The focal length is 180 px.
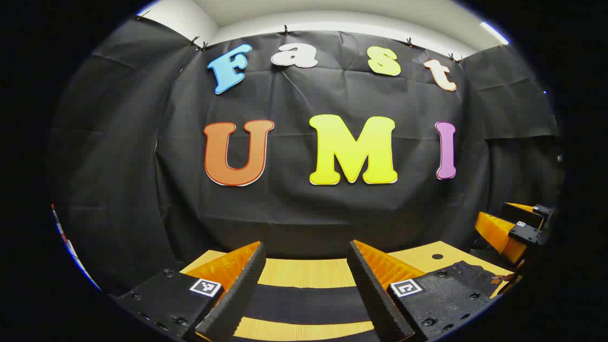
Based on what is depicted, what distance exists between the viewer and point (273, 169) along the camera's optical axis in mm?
655

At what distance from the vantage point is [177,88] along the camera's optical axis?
2.180 feet

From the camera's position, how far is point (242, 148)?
2.181ft

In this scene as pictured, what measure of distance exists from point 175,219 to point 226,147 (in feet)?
1.56

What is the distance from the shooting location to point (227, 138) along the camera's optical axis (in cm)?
66.7

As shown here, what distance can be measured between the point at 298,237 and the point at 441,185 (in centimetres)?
74.1

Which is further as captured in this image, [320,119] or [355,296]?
[320,119]

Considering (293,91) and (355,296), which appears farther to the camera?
(293,91)

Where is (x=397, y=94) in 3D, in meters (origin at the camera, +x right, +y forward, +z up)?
(0.460, 0.697, 0.434)

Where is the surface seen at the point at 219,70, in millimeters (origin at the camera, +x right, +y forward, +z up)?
(-472, 726, 631)

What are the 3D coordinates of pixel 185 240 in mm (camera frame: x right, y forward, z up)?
(-584, 640, -375)

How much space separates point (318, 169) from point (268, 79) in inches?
21.21

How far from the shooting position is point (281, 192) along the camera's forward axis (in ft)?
2.12

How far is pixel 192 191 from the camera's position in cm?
64.3

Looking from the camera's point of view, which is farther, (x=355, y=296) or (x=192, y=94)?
(x=192, y=94)

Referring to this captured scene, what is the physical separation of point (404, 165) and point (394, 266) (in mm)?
700

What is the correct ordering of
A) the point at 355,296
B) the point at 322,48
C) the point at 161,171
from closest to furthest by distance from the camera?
the point at 355,296 → the point at 161,171 → the point at 322,48

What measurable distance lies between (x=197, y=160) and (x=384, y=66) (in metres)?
1.08

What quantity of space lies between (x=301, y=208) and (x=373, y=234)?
333 millimetres

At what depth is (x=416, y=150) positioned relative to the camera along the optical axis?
679 mm

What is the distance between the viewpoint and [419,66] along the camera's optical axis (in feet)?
2.34

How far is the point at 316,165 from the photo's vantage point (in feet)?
2.16

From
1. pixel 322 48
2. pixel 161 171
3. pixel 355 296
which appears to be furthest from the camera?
pixel 322 48
